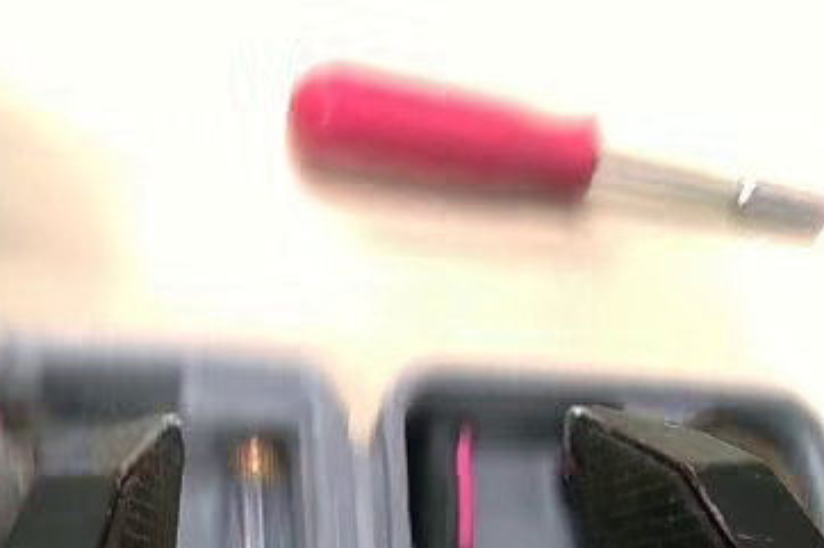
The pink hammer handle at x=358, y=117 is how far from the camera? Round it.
Approximately 9 inches.

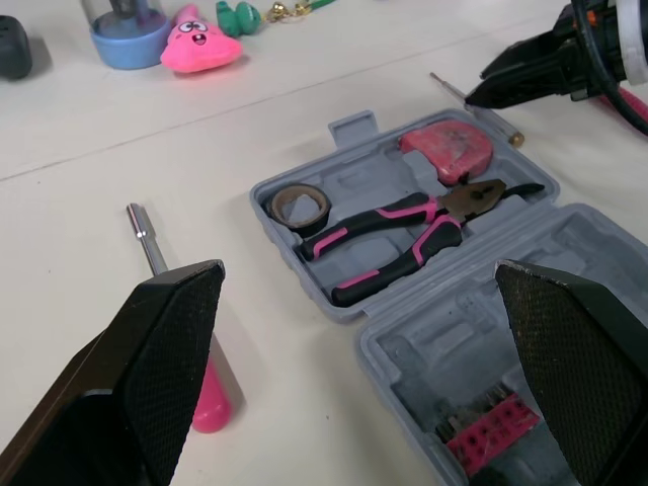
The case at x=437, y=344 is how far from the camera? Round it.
Approximately 9 inches.

